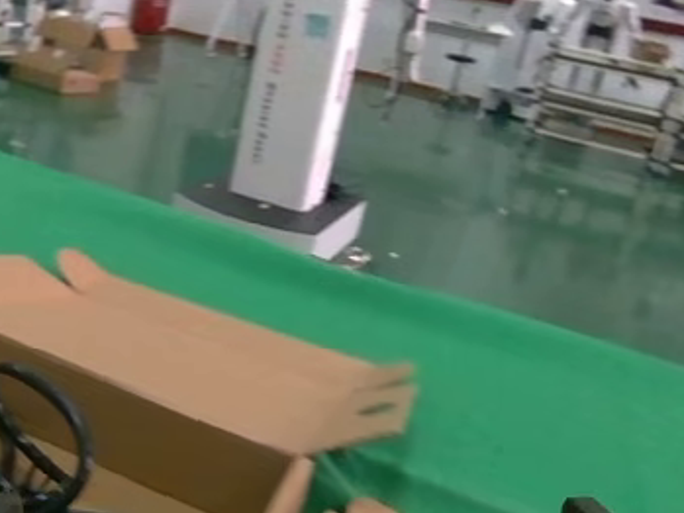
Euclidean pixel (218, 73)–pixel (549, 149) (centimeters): 259
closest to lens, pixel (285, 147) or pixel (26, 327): pixel (26, 327)
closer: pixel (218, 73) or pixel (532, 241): pixel (532, 241)
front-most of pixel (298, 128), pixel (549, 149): pixel (298, 128)
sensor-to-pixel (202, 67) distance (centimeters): 619
